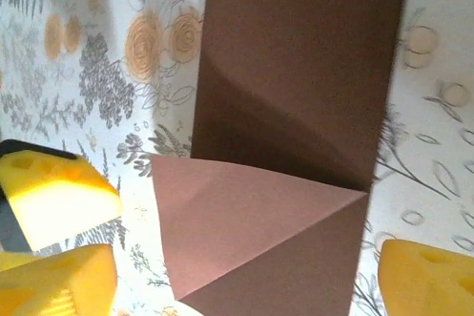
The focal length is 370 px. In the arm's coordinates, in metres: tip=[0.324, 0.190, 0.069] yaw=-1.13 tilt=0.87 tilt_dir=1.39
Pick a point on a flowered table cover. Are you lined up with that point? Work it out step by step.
Flowered table cover: pixel (82, 62)
Going straight down, the gripper lands at: (356, 218)
Error right in the picture ~ -0.222 m
Error up in the picture ~ 0.086 m
Picture right, in the arm's axes = (cos(yaw), sin(yaw)) = (cos(-1.13), sin(-1.13)) = (0.427, -0.904)
Picture up, in the arm's axes = (-sin(yaw), cos(yaw)) = (0.904, 0.427)
Move = error right * picture right + error up * picture up = -0.222 * (0.427, -0.904) + 0.086 * (0.904, 0.427) = (-0.017, 0.237) m
Target = tip + move = (0.324, 0.190) + (-0.017, 0.237) = (0.307, 0.427) m
Length of the move = sqrt((-0.017)**2 + 0.237**2) = 0.238 m
Lined up (within 0.02 m)? 0.238 >= 0.02, so no
